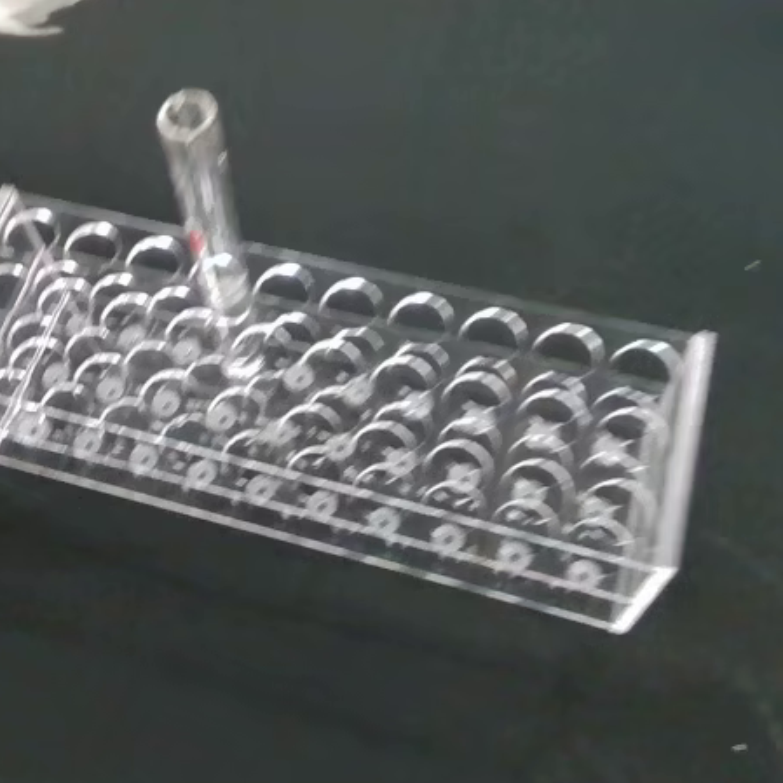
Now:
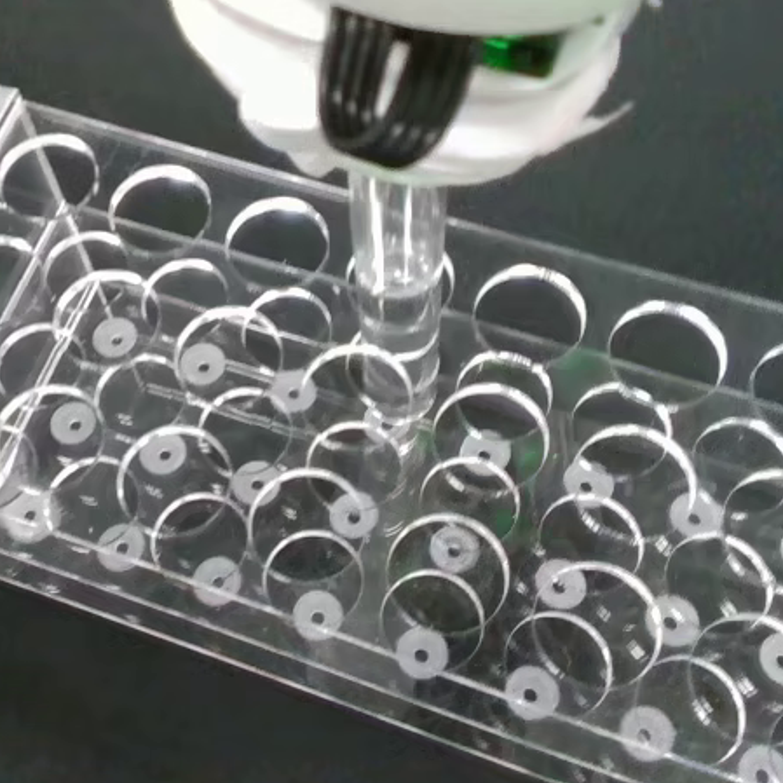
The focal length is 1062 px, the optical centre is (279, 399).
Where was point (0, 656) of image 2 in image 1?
[20, 506]
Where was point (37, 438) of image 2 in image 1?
[36, 378]
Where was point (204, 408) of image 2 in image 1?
[125, 358]
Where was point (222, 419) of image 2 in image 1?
[136, 363]
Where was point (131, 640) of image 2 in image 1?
[95, 493]
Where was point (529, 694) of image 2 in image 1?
[317, 505]
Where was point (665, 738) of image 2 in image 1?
[390, 521]
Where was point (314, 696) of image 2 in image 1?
[199, 515]
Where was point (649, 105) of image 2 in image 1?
[402, 164]
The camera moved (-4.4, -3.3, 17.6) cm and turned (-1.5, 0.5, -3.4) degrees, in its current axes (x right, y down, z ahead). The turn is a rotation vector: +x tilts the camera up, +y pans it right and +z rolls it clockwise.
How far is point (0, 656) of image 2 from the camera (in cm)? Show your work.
Same point in image 1: (20, 506)
Lens distortion: small
With the camera's turn undone = (20, 506) rotated by (1.5, -0.5, 3.4) degrees = (6, 462)
Disparity in y = 462 - 656 = -194 px
Pixels from centre = 462 - 399 = 63 px
Depth = (focal length * move down - pixels from centre * move ahead) / disparity = (1062 * (-3.3) - 63 * 17.6) / (-194) = (-3504.6 - 1108.8) / (-194) = -4613.4 / (-194) = 23.8 cm
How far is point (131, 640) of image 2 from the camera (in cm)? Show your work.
Same point in image 1: (95, 493)
Lens distortion: small
With the camera's turn undone = (95, 493) rotated by (1.5, -0.5, 3.4) degrees = (81, 454)
Disparity in y = 454 - 640 = -186 px
Pixels from centre = 454 - 399 = 55 px
Depth = (focal length * move down - pixels from centre * move ahead) / disparity = (1062 * (-3.3) - 55 * 17.6) / (-186) = (-3504.6 - 968) / (-186) = -4472.6 / (-186) = 24.0 cm
